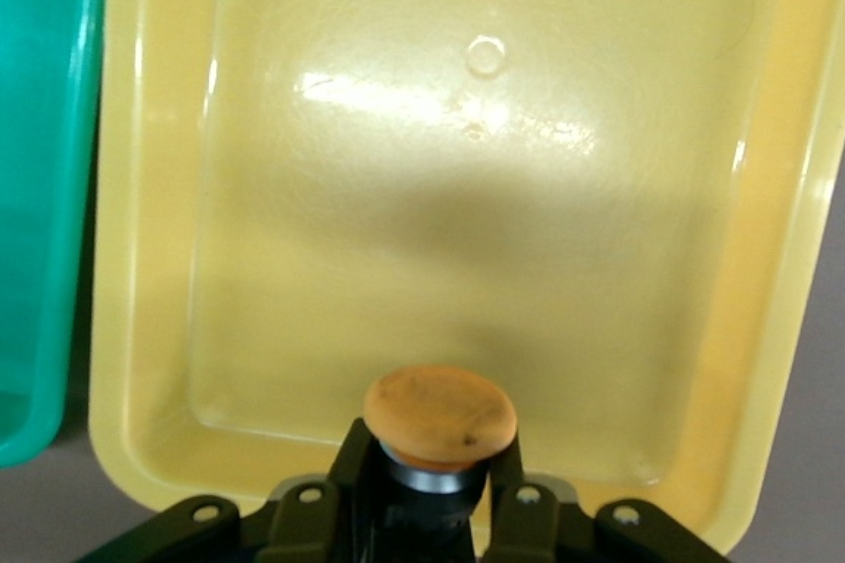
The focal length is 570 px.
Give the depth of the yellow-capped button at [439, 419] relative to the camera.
Maybe 13.7 cm.
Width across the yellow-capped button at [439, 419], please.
My estimate is 3.8 cm.
